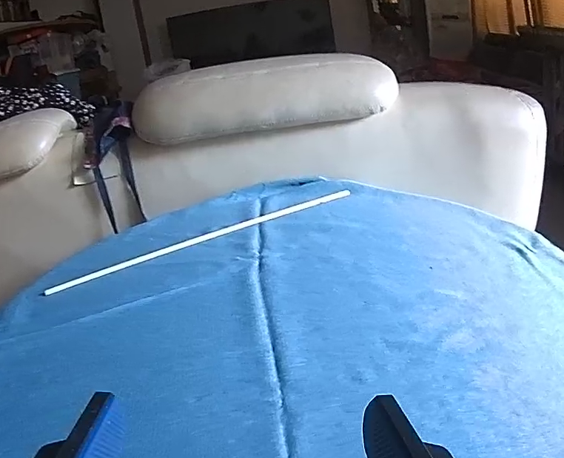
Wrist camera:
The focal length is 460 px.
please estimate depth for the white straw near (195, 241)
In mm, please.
Approx. 744 mm.
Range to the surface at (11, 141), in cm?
Approx. 86.7 cm.
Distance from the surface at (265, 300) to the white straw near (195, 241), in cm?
Approx. 22.7 cm.
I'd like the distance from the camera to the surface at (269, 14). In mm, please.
Approx. 4371 mm.
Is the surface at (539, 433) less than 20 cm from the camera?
No.
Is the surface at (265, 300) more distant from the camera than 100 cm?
No.
